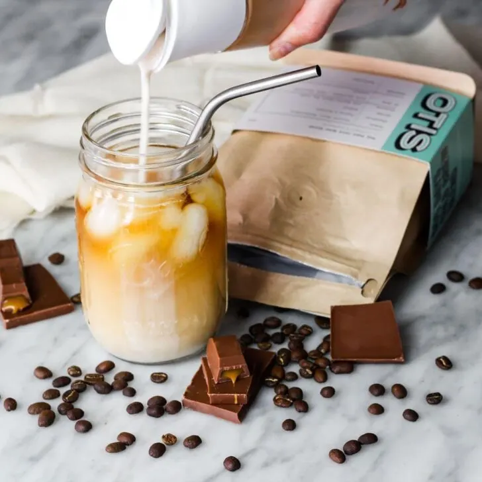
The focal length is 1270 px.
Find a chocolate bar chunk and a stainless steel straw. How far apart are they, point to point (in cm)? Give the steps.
Chocolate bar chunk: at (227, 410), depth ≈ 66.0 cm
Stainless steel straw: at (248, 92), depth ≈ 65.4 cm
Offset in the image plane ≈ 16.5 cm
Depth offset = 66.0 - 65.4 = 0.6 cm
Straight-line distance = sqrt(offset in the image plane^2 + depth offset^2) = sqrt(16.5^2 + 0.6^2) = 16.5 cm
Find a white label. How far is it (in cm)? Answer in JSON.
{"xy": [334, 108], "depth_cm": 80.6}
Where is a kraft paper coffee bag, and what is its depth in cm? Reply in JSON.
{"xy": [344, 179], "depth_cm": 76.9}
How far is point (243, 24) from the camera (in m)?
0.662
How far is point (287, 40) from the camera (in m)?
0.699
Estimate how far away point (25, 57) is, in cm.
103.4
